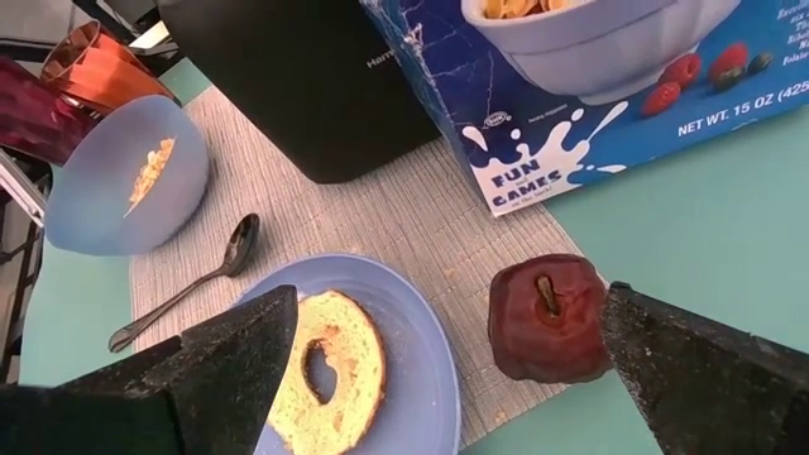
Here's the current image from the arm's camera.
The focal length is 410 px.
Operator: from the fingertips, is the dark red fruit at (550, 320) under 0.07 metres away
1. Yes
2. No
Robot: 2.
